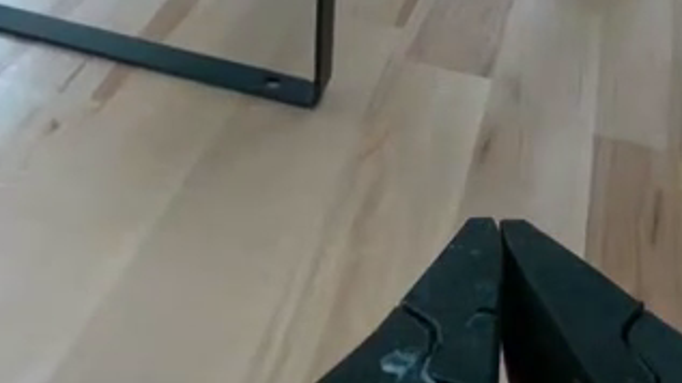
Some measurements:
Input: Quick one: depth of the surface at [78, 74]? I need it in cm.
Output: 28.0
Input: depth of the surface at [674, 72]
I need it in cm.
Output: 29.7
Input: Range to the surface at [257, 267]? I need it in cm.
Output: 21.9
